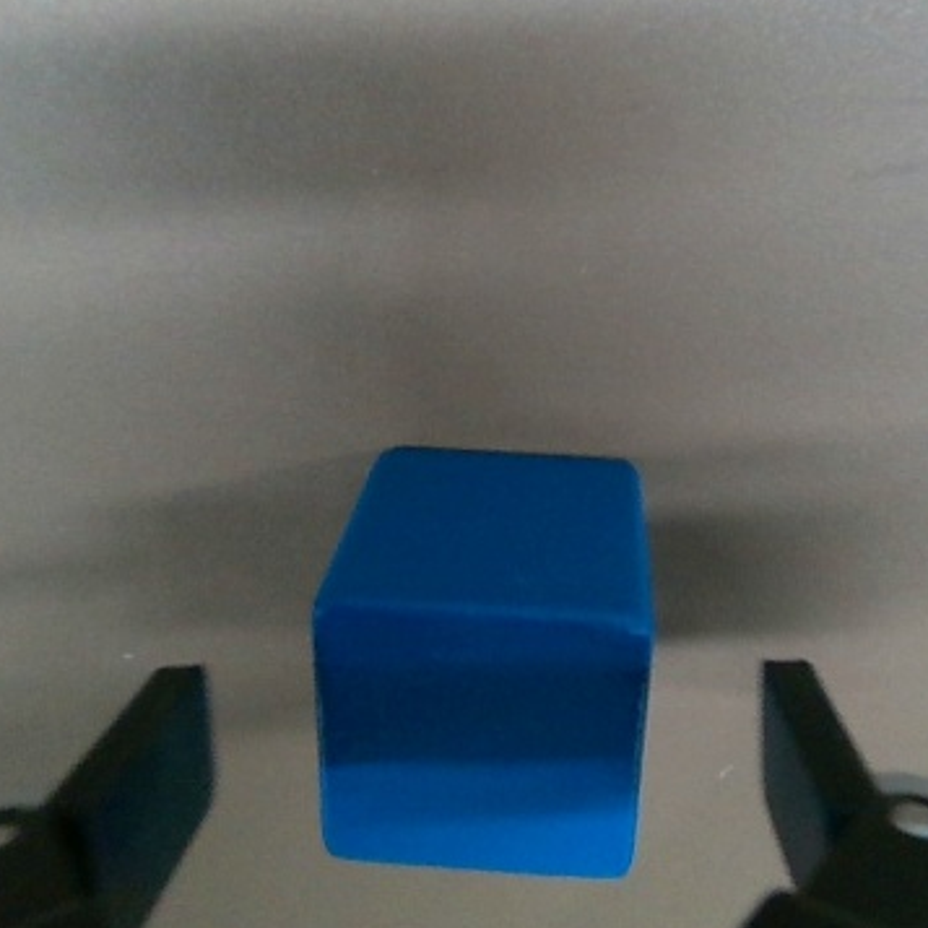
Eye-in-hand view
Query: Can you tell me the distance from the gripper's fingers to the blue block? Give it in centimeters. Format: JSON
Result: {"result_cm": 2.2}
